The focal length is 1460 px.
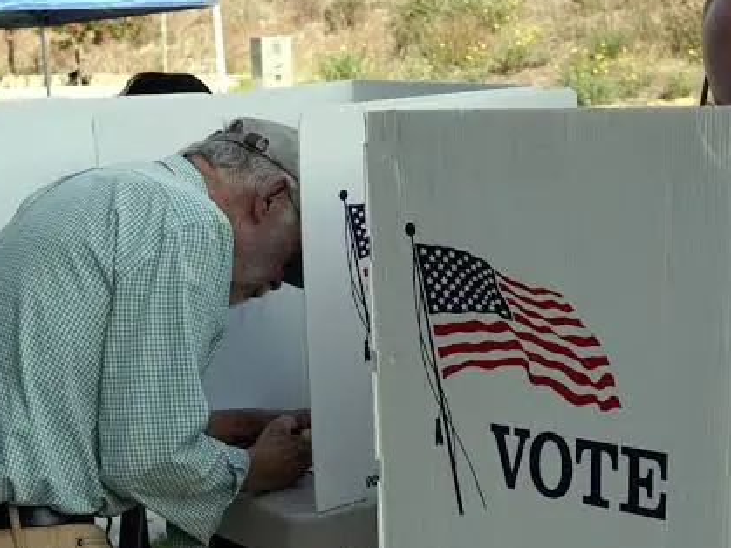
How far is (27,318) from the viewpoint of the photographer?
6.37 feet

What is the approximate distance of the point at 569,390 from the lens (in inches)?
54.1

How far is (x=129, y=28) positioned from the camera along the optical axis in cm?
2591

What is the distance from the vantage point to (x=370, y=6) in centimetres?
2342

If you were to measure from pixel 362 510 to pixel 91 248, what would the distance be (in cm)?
56

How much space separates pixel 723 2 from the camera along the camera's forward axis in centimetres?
159

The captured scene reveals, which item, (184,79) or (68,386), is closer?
(68,386)

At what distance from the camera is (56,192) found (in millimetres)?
2021

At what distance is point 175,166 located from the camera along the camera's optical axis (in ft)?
6.79

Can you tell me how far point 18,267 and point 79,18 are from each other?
756 centimetres

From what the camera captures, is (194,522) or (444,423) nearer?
(444,423)

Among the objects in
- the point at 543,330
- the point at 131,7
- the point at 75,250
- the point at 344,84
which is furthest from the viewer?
the point at 131,7

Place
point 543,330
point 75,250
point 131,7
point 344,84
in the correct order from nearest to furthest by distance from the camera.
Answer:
point 543,330 → point 75,250 → point 344,84 → point 131,7

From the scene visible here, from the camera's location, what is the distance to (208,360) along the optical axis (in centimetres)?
200

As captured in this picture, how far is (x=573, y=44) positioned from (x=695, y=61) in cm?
247

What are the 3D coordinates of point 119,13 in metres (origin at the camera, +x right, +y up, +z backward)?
(-1.34, 1.43, -8.10)

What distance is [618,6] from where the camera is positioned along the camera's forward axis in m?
19.9

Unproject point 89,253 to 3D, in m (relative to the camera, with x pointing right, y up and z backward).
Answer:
(-0.36, 0.03, -1.92)

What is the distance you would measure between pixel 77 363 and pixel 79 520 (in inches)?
9.6

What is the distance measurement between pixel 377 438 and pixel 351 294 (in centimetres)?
55

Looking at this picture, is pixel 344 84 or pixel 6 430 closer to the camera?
pixel 6 430

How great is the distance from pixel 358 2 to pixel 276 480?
22055mm

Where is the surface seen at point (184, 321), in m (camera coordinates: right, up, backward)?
(-0.24, -0.06, -1.92)
